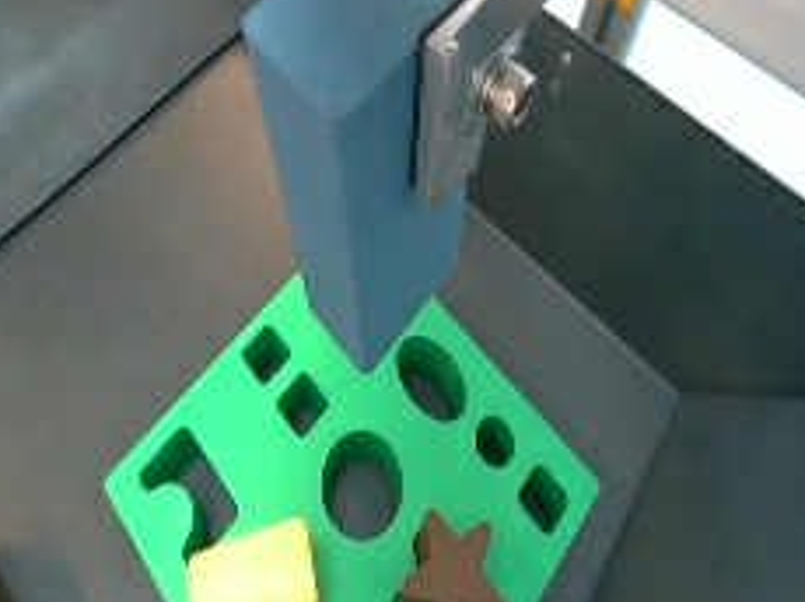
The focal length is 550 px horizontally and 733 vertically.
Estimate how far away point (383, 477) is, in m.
0.397
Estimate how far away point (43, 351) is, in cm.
43.8
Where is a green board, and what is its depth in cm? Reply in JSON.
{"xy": [285, 425], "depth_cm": 36.7}
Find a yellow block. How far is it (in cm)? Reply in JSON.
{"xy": [253, 600], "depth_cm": 27.8}
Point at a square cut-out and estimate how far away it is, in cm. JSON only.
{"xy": [306, 404], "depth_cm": 41.9}
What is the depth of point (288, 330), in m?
0.396
